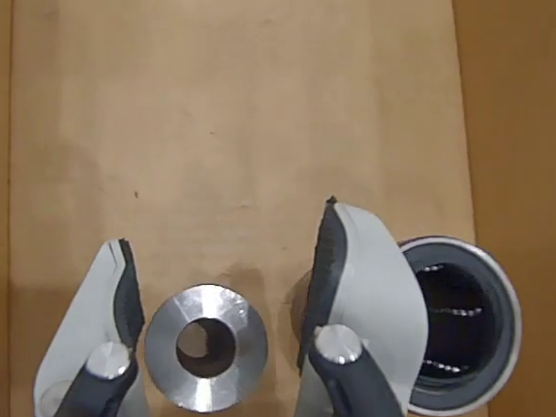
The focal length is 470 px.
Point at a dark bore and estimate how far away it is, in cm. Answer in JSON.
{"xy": [462, 328], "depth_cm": 14.2}
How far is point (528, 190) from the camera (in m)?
0.182
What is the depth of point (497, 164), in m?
0.196
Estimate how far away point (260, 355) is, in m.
0.145
